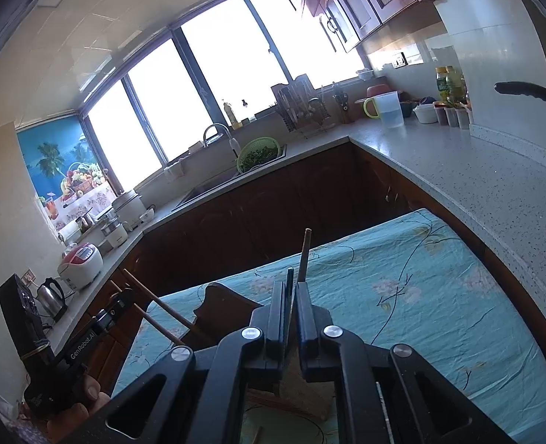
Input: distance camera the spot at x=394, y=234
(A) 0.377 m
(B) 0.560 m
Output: A
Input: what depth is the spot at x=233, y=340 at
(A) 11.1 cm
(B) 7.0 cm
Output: B
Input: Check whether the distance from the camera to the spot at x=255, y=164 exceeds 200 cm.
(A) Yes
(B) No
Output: B
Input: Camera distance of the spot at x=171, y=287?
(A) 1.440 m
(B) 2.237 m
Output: A
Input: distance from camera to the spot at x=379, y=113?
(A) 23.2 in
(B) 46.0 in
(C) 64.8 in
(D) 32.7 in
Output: D
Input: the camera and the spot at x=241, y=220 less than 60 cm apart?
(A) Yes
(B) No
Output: B
